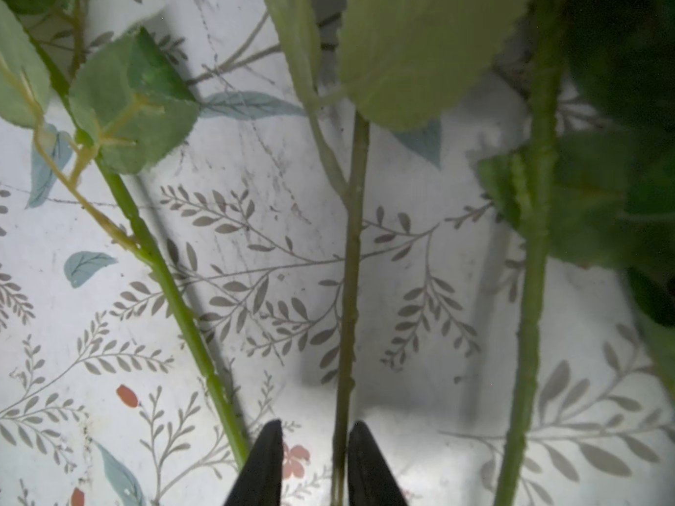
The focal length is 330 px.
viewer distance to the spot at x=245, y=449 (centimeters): 11
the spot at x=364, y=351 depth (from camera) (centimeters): 11
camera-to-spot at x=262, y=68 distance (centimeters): 10
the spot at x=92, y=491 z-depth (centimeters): 12
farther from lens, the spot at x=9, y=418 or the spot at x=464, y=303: spot at x=9, y=418
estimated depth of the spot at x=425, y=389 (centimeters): 10
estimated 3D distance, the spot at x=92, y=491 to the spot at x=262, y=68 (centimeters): 16
